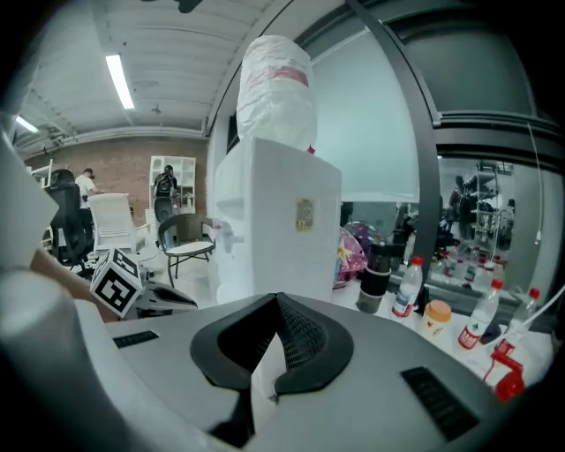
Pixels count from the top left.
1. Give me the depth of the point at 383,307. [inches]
16.0
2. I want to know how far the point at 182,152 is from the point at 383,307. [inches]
163.3
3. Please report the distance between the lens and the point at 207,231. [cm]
315.3
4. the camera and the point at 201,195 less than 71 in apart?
No
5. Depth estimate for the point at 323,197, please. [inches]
12.5
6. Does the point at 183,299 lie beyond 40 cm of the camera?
No
